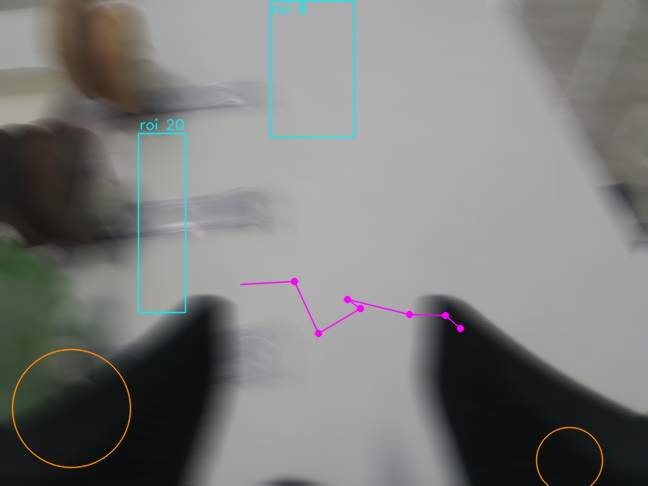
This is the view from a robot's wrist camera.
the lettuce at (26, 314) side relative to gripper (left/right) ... Left.
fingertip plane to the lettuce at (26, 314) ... 11.0 cm.
